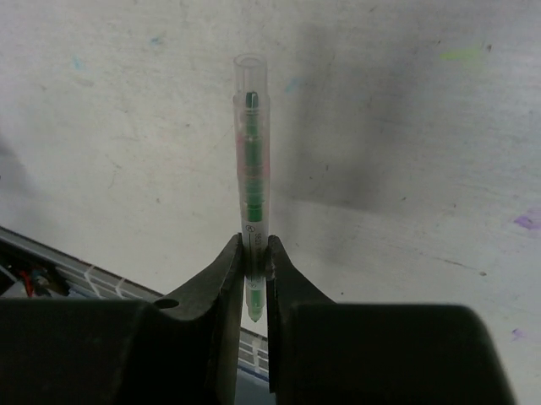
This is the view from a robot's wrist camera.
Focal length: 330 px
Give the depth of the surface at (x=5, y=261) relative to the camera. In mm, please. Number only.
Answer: 432
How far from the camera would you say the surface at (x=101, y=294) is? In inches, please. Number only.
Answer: 16.1
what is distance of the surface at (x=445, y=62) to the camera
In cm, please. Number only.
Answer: 10.1
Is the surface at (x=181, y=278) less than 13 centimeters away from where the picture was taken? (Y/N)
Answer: N
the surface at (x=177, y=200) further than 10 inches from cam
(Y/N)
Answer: N
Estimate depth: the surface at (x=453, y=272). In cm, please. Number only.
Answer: 15.5
